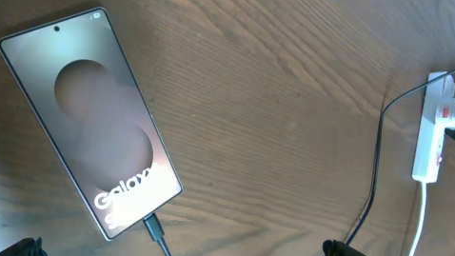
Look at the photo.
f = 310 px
(1) For someone looking through this camera's viewfinder, is the phone on their right or left?
Solution: left
(2) If the white adapter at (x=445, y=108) is ranked as less distant from the camera than the phone, is that ranking correct or wrong?
Solution: wrong
(3) Does nudging the phone toward the right edge of the picture mean closing in on the white adapter sideways?
Solution: yes
(4) Suppose a sheet of paper hides the photo's right half. Would most of the white adapter be hidden?
Solution: yes
(5) Suppose a leash fixed at the camera lets a toy go as far as the white adapter at most. Could the toy get to the phone?
Solution: yes
